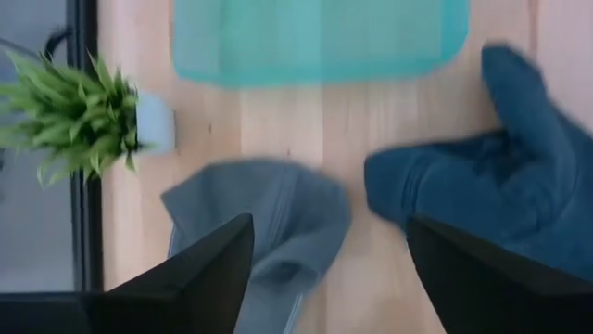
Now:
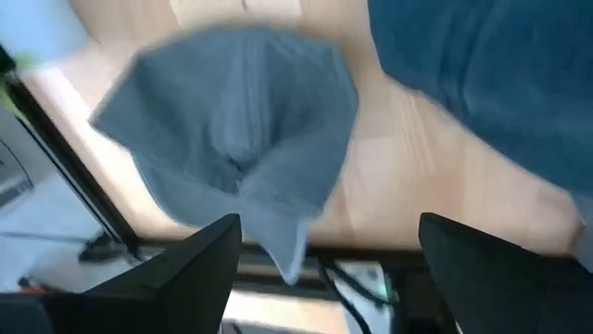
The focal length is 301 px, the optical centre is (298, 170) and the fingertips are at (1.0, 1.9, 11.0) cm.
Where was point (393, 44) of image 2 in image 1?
[377, 188]
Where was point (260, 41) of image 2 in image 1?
[295, 172]
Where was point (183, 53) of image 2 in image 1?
[239, 169]
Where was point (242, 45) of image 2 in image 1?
[283, 173]
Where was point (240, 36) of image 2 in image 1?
[283, 167]
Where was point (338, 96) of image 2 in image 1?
[336, 217]
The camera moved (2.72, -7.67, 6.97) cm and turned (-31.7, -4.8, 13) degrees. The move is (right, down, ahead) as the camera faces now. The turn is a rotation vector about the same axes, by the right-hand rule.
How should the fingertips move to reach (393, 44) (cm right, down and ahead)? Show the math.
In image 1: (377, 188)
Lens distortion: small
With the camera's turn undone = (377, 188) rotated by (31.7, 4.8, -13) degrees = (401, -20)
Parallax in y = -20 - 44 = -64 px
Pixels from centre = -20 - 170 = -190 px
Depth = (focal length * move down - pixels from centre * move ahead) / parallax = (301 * (-7.67) - (-190) * 6.97) / (-64) = (-2308.67 - (-1324.3)) / (-64) = -984.37 / (-64) = 15.4 cm
Right of the camera = (x - centre x) * depth / focal length = (393 - 298) * 15.4 / 301 = 4.9 cm
Down from the camera = (y - centre y) * depth / focal length = (44 - 170) * 15.4 / 301 = -6.4 cm
From the fingertips = (right, down, depth) - fingertips = (4.9, -6.4, 15.4) - (1.0, 1.9, 11.0) = (3.9, -8.3, 4.4) cm
Would closing now pinch that exact spot? no
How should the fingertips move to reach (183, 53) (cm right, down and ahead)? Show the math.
In image 1: (239, 169)
Lens distortion: small
With the camera's turn undone = (239, 169) rotated by (31.7, 4.8, -13) degrees = (238, 0)
Parallax in x = 238 - 183 = 55 px
Pixels from centre = 238 - 298 = -60 px
Depth = (focal length * move right - pixels from centre * move ahead) / parallax = (301 * 2.72 - (-60) * 6.97) / 55 = (818.72 - (-418.2)) / 55 = 1236.92 / 55 = 22.5 cm
Right of the camera = (x - centre x) * depth / focal length = (183 - 298) * 22.5 / 301 = -8.6 cm
Down from the camera = (y - centre y) * depth / focal length = (53 - 170) * 22.5 / 301 = -8.7 cm
From the fingertips = (right, down, depth) - fingertips = (-8.6, -8.7, 22.5) - (1.0, 1.9, 11.0) = (-9.6, -10.6, 11.5) cm
Would closing now pinch that exact spot? no
